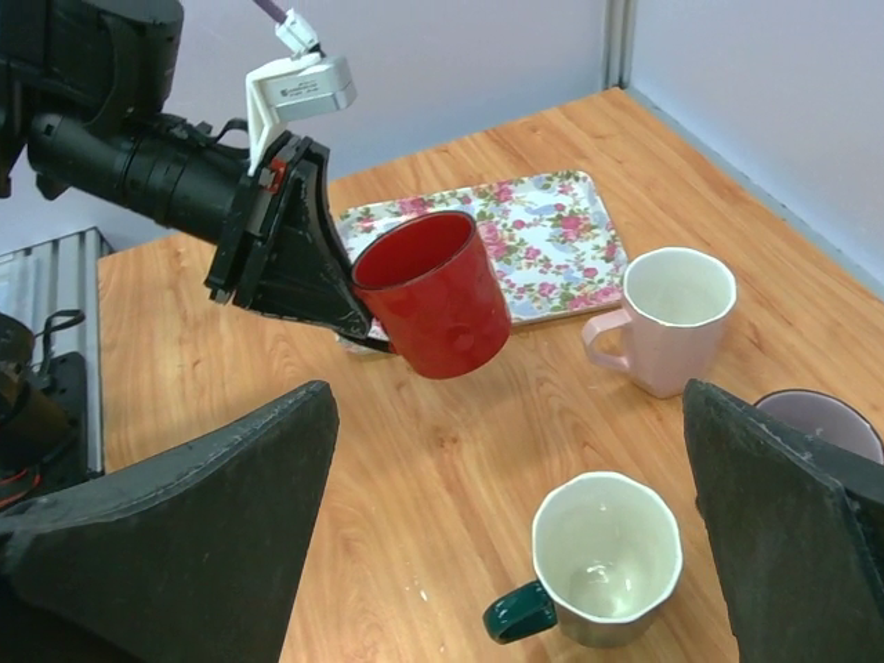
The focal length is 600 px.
<question>Is the red mug at (426, 289) under 3.9 centimeters across? Write 1 for yes and 0 for no.</question>
<answer>0</answer>
<question>Using the red mug at (426, 289) as the baseline, is the tray at (540, 213) closer to the camera or farther from it?</question>
<answer>Farther.</answer>
